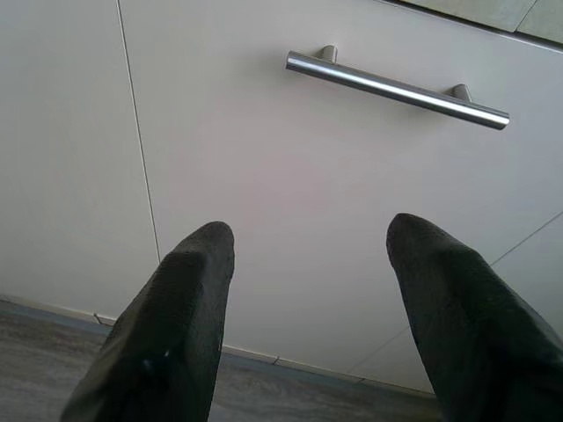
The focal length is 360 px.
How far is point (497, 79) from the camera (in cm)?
23.4
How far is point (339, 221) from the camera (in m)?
0.373
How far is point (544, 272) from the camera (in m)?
0.391
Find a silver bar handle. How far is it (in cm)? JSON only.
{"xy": [458, 105], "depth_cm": 22.4}
